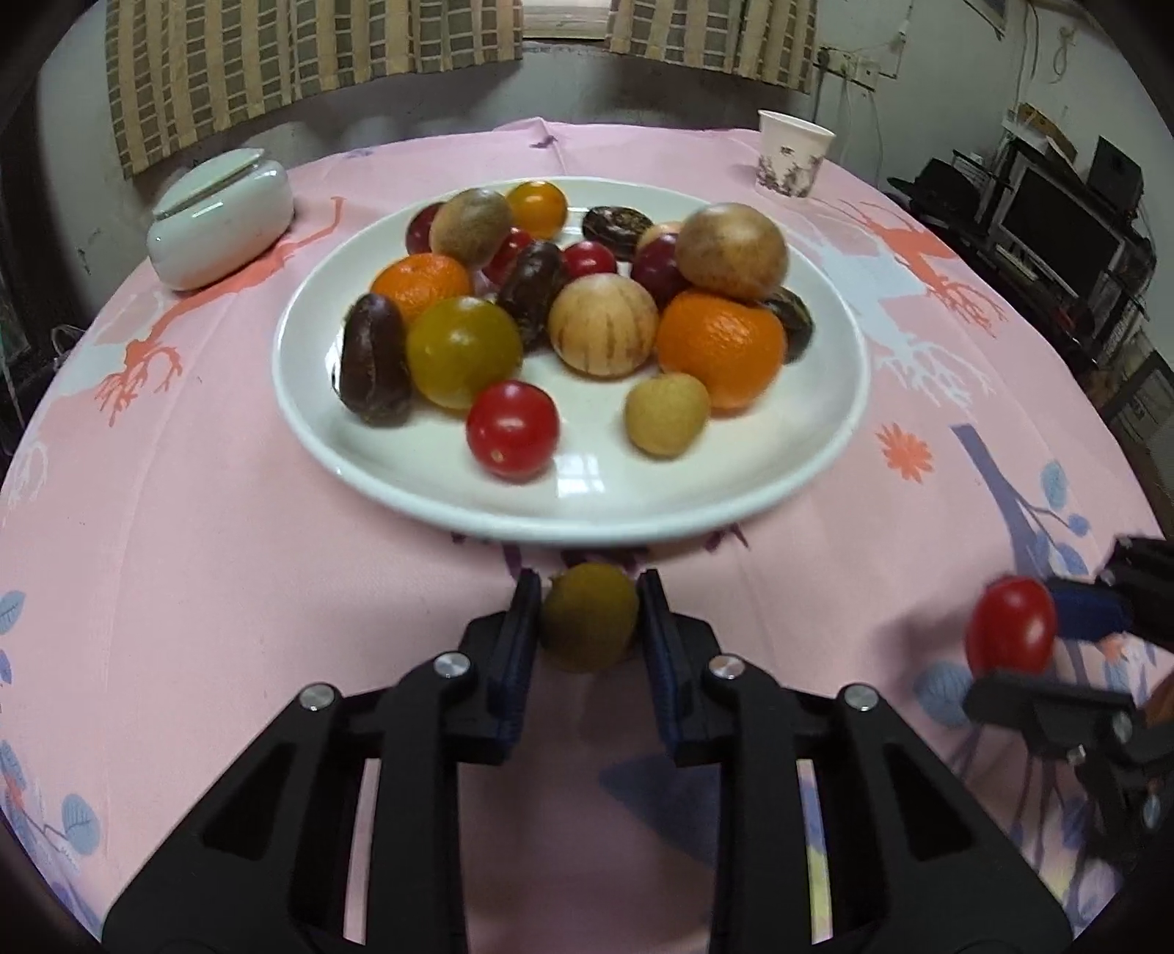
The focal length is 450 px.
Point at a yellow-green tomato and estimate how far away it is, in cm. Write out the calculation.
Location: (464, 353)
Endpoints: (413, 385), (508, 314)
Size in the image = √((508 - 413)² + (385 - 314)²) = 119 px
Real size ≈ 3.9 cm
Depth = focal length × real size / size in the image = 450 × 3.9 / 119 = 14.7 cm
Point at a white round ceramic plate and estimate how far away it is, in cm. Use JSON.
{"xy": [580, 507], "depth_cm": 13.6}
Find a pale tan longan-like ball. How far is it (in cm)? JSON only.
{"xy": [666, 415], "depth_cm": 13.5}
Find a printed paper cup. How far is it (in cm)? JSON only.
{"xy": [793, 153], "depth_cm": 29.3}
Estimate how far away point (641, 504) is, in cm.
13.8
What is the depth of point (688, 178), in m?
0.34
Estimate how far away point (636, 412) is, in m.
0.14
